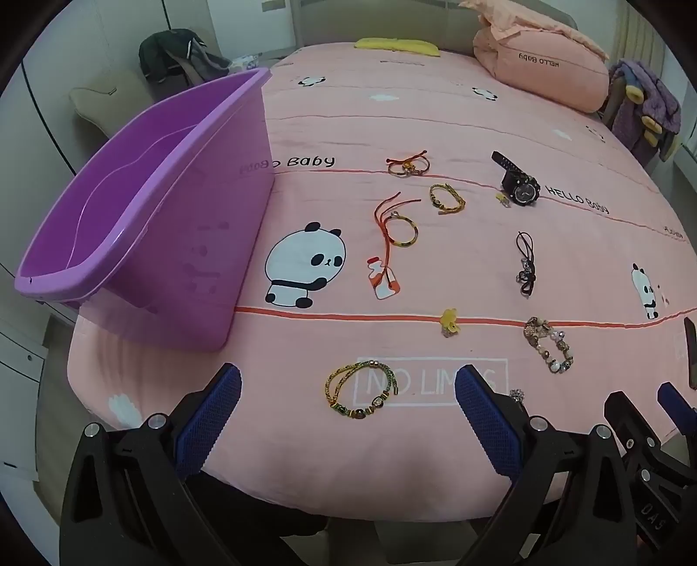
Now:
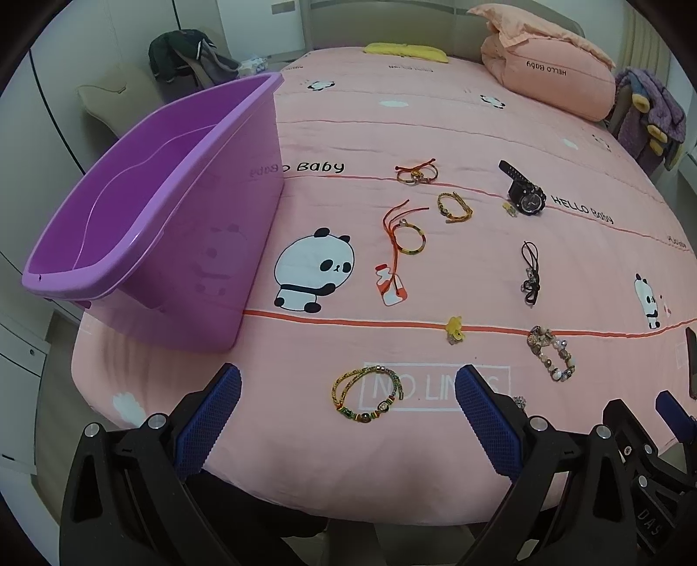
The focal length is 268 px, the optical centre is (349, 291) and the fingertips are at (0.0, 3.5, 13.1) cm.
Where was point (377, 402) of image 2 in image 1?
[371, 398]
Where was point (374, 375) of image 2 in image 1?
[368, 370]
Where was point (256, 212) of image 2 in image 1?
[247, 208]
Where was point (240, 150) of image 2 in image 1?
[228, 146]
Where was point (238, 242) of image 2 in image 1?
[229, 239]
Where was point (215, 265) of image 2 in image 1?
[206, 263]
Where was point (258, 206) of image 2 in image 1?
[249, 202]
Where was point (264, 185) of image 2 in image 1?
[254, 182]
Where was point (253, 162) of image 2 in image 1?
[242, 158]
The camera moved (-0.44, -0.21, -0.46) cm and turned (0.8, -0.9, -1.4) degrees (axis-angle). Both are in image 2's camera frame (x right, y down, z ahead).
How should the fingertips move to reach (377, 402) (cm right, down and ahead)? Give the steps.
Match in image 1: (371, 398)
Lens distortion: small
Without the rotation = (371, 398) rotated by (-0.8, 0.9, 1.4) degrees = (373, 403)
Disparity in x = 373 − 377 = -4 px, too small to triangulate
Depth by eye ≈ 23.3 cm
Right of the camera ≈ 2.6 cm
Down from the camera ≈ 10.4 cm
Offset = (right, down, depth) − fingertips = (2.6, 10.4, 23.3) − (0.0, 3.5, 13.1) = (2.6, 6.9, 10.2) cm
Between the fingers? no
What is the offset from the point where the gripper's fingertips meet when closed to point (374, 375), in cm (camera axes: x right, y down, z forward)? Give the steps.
Match in image 1: (368, 370)
Lens distortion: small
Without the rotation = (368, 370) rotated by (-0.8, 0.9, 1.4) degrees = (370, 375)
Disparity in x = 370 − 374 = -4 px, too small to triangulate
Depth by eye ≈ 24.5 cm
Right of the camera ≈ 2.4 cm
Down from the camera ≈ 8.0 cm
Offset = (right, down, depth) − fingertips = (2.4, 8.0, 24.5) − (0.0, 3.5, 13.1) = (2.4, 4.5, 11.4) cm
Between the fingers? no
